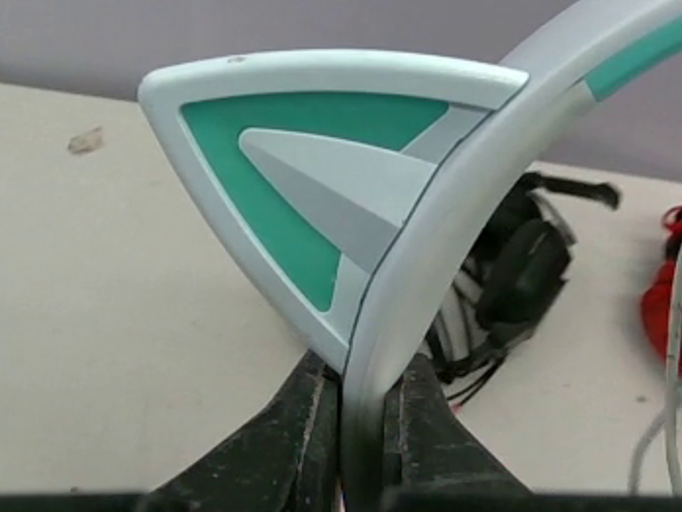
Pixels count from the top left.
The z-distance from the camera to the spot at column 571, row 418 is 527 mm.
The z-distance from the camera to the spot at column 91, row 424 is 501 mm.
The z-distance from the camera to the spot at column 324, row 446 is 99 mm.
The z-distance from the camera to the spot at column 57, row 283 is 558 mm.
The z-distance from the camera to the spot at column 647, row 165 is 664 mm.
